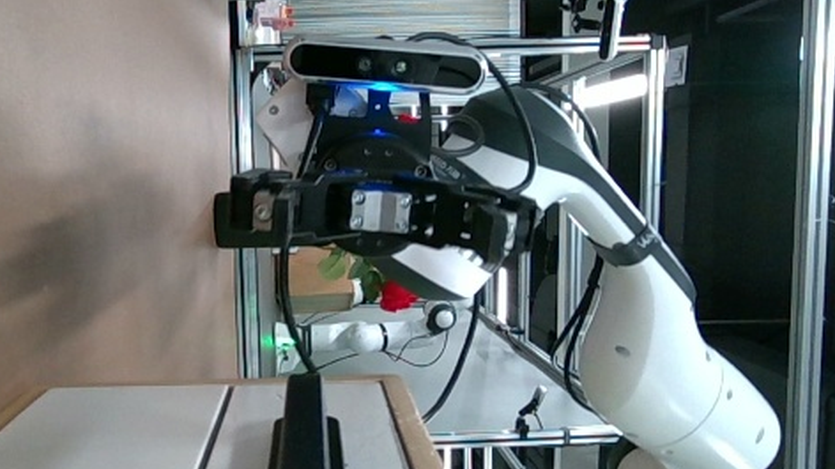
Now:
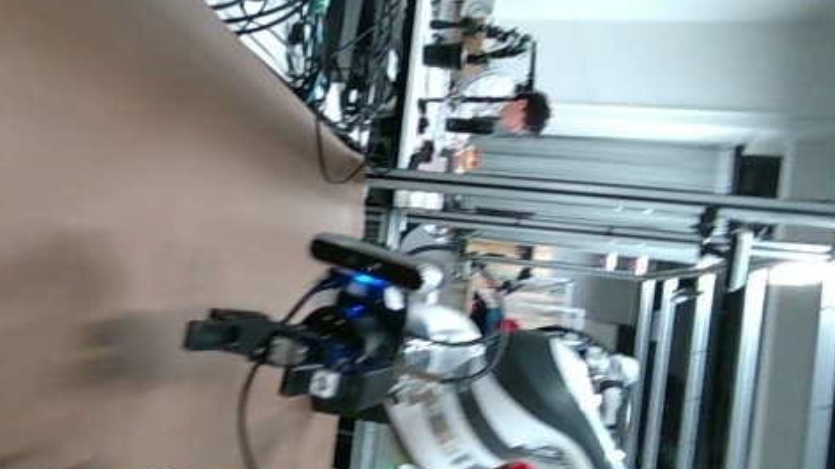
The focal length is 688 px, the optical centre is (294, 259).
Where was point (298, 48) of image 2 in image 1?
out of view
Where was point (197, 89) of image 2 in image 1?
out of view
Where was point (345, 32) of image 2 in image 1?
out of view
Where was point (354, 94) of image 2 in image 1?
out of view
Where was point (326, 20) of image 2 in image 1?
out of view
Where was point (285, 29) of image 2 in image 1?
out of view
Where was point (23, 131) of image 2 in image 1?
out of view
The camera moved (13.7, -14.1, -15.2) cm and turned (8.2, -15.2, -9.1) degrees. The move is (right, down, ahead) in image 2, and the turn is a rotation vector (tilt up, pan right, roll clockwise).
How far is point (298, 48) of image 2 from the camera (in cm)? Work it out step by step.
In image 1: out of view, so can't triangulate
Depth ≈ 101.2 cm
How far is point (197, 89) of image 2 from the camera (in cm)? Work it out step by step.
In image 1: out of view, so can't triangulate
Depth ≈ 71.3 cm
